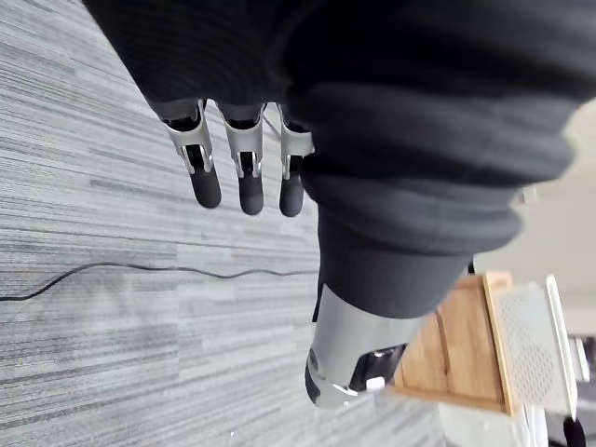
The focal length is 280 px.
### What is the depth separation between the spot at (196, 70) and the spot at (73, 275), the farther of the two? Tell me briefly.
About 45.1 centimetres.

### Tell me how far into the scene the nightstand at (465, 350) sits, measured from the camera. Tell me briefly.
Somewhere near 105.6 centimetres.

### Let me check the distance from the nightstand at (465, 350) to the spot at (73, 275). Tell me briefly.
Somewhere around 121.9 centimetres.

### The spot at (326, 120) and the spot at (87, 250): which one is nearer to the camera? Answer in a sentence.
Pretty sure it's the spot at (326, 120).

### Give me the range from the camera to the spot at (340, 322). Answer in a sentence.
The camera is 9.2 centimetres from the spot at (340, 322).

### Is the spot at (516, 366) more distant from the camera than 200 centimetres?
nope

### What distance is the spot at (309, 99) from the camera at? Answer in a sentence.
The camera is 6.2 centimetres from the spot at (309, 99).

